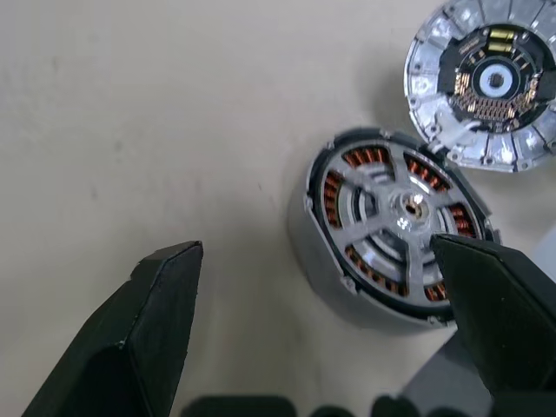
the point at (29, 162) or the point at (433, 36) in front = point at (29, 162)
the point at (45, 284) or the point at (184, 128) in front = point at (45, 284)
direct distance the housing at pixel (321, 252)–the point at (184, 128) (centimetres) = 8.1
